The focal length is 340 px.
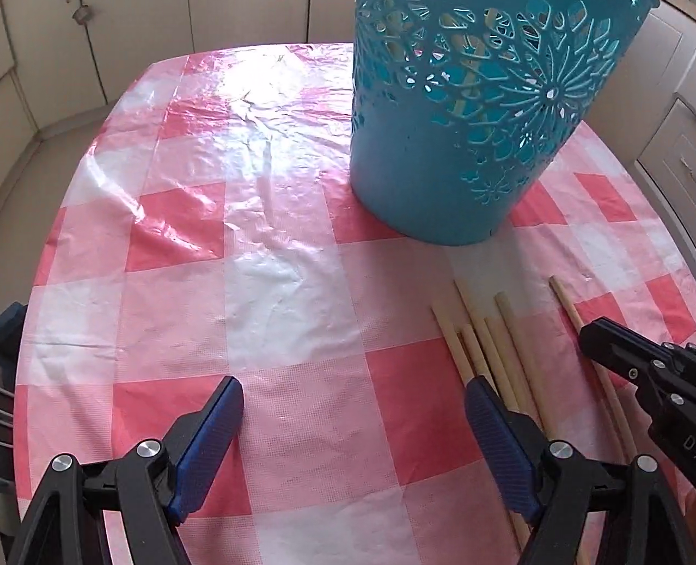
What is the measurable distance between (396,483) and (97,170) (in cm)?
25.3

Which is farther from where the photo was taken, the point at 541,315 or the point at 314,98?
the point at 314,98

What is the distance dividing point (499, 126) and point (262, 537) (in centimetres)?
16.9

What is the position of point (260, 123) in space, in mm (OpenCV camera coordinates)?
(-62, -113, 213)

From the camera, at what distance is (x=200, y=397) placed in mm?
118

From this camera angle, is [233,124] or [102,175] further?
[233,124]

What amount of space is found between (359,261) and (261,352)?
6.3 cm

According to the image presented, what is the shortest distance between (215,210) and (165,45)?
3.515ft

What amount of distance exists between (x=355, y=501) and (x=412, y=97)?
0.149m

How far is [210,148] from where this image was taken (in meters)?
0.195

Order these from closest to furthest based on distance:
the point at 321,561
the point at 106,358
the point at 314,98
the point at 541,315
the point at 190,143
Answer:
the point at 321,561, the point at 106,358, the point at 541,315, the point at 190,143, the point at 314,98

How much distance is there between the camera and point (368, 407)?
12.4 cm

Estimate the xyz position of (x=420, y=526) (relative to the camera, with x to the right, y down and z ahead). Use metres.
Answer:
(0.027, 0.091, 0.099)

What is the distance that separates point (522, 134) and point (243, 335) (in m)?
0.136

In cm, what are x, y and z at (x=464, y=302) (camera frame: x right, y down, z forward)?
(5.6, 1.0, 15.4)

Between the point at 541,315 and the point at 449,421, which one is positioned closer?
the point at 449,421

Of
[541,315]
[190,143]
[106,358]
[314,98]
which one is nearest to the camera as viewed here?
[106,358]

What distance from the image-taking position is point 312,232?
16.7 cm

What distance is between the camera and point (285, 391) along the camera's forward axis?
124 mm

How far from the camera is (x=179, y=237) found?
0.156 metres

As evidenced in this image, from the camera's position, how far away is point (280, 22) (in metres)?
0.795

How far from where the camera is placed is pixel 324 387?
126 mm

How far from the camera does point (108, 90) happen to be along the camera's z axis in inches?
31.98
